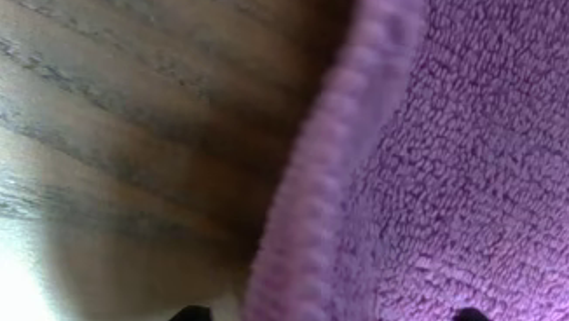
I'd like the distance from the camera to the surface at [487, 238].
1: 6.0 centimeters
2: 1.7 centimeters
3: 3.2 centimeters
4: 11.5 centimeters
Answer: 4
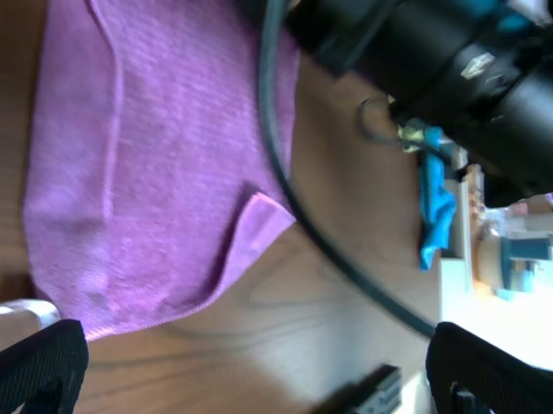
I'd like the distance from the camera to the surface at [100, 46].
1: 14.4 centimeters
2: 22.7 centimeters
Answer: 2
